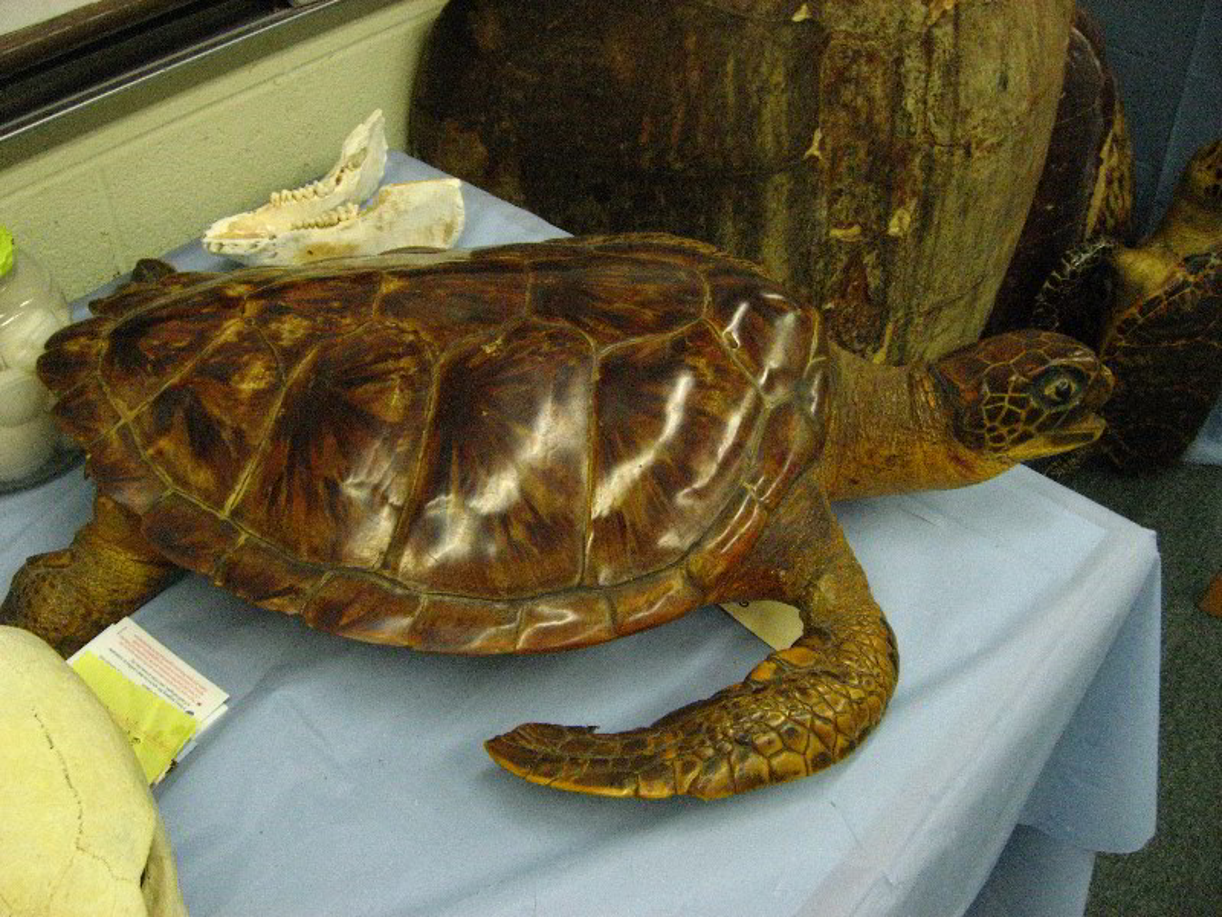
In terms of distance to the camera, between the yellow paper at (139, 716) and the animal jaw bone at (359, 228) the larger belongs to the animal jaw bone.
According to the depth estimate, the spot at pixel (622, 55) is 55.1 inches from the camera.
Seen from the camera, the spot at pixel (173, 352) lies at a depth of 41.5 inches.
